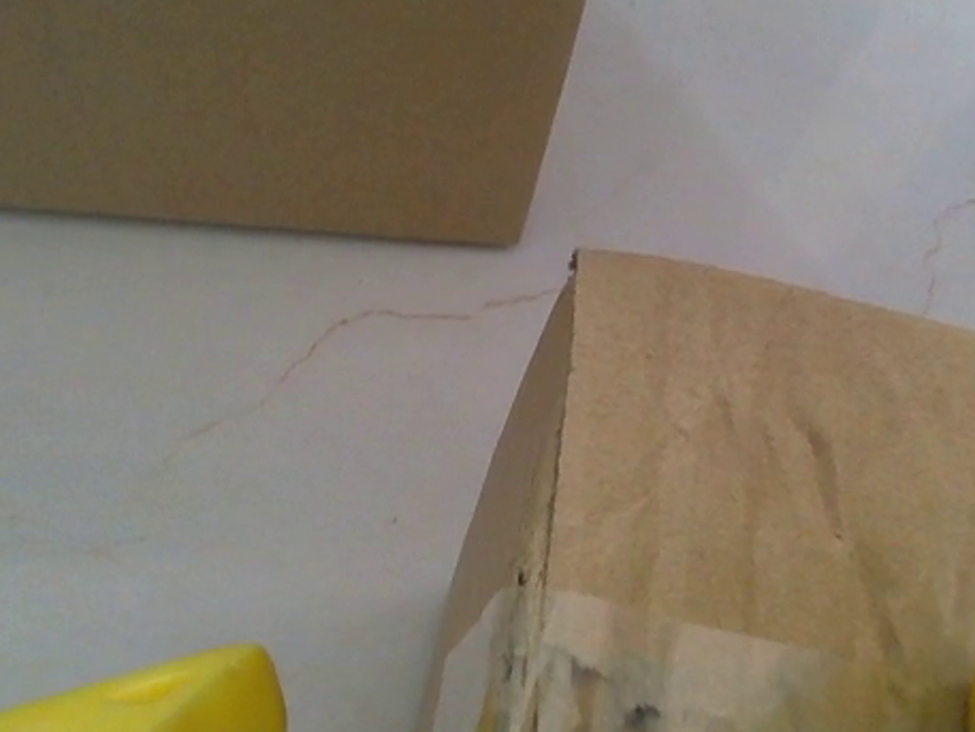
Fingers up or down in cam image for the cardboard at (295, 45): up
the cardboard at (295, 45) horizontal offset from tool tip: left 7.6 cm
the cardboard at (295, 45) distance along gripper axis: 13.7 cm
